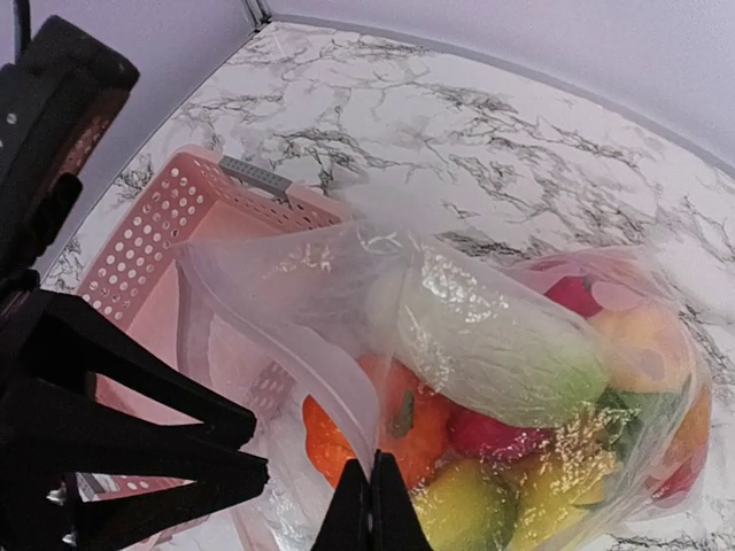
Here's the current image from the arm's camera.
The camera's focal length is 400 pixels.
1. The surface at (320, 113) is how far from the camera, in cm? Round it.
44 centimetres.
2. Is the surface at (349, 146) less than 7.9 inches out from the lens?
No.
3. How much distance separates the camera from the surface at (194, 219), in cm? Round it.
39 centimetres.
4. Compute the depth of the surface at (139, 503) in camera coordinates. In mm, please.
97 millimetres.
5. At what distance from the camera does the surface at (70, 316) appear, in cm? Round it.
10 centimetres.
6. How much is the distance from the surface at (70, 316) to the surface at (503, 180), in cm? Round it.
35 centimetres.
